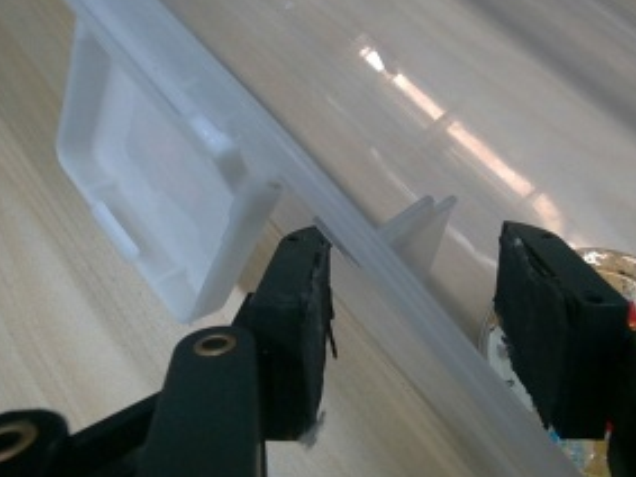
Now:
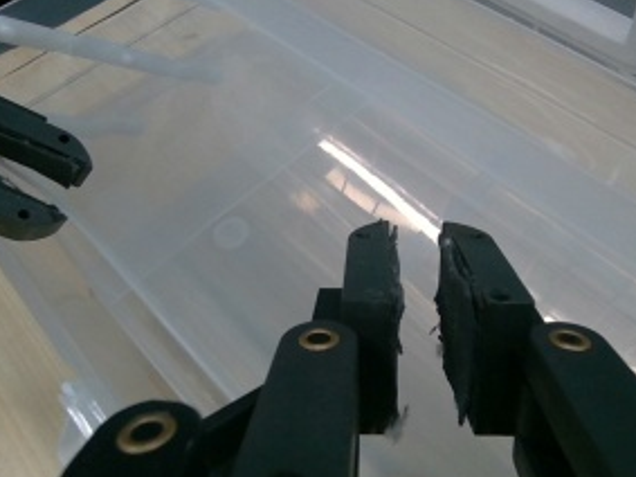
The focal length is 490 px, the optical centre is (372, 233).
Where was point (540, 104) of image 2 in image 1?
out of view
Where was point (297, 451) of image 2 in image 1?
on the gripper
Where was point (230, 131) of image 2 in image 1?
out of view
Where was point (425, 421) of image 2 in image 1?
out of view
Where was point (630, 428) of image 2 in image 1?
on the gripper
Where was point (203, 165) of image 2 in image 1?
out of view
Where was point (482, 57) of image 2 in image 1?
out of view
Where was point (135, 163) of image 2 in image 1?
out of view
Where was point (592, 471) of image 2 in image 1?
on the gripper
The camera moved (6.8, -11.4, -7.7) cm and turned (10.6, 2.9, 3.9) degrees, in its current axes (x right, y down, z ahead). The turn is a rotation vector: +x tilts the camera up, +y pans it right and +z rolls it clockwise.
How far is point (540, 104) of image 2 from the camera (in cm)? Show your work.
Match in image 1: out of view, so can't triangulate
Estimated depth: about 41.1 cm
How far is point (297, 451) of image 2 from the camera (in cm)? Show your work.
Match in image 1: it moves with the camera, so can't triangulate
Estimated depth: about 5.2 cm
